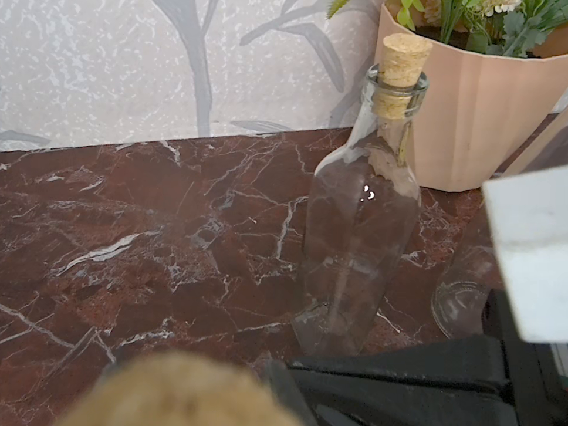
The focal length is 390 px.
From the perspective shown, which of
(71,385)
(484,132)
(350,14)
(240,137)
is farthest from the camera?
(240,137)

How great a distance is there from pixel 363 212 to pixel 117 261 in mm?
294

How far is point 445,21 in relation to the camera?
0.46 meters

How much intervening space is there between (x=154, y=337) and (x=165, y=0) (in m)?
0.37

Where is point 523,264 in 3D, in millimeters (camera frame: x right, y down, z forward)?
(51, 10, 104)

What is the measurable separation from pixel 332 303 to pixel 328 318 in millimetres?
22

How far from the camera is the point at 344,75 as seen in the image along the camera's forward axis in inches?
23.24

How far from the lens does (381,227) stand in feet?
0.86

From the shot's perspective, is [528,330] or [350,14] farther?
[350,14]

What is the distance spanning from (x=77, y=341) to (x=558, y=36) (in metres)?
0.56

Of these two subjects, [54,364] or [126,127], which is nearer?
[54,364]

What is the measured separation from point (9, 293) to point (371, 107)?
0.40 metres

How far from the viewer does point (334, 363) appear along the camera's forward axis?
0.18 meters

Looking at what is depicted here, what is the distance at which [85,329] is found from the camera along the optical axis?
0.37 metres

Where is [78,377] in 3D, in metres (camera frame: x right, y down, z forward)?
(-0.188, 0.141, 0.347)

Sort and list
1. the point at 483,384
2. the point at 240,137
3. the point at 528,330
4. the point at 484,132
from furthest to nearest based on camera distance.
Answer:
the point at 240,137 > the point at 484,132 > the point at 483,384 > the point at 528,330

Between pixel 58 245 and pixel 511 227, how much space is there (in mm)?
451

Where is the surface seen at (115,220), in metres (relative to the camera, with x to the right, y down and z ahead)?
(-0.207, 0.011, 0.460)

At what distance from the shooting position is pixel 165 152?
1.792 feet

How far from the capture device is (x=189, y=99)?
555mm

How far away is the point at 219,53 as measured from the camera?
0.52m

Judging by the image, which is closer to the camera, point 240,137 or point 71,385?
point 71,385

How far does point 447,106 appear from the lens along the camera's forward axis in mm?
443
